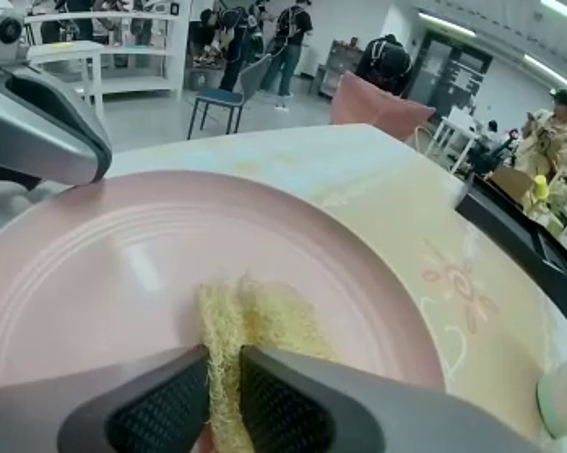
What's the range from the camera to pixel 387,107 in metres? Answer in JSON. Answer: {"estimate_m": 1.431}
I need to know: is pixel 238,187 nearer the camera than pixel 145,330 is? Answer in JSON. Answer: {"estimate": false}
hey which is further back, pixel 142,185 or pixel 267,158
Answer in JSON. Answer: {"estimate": "pixel 267,158"}
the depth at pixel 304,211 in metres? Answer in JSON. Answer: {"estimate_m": 0.189}
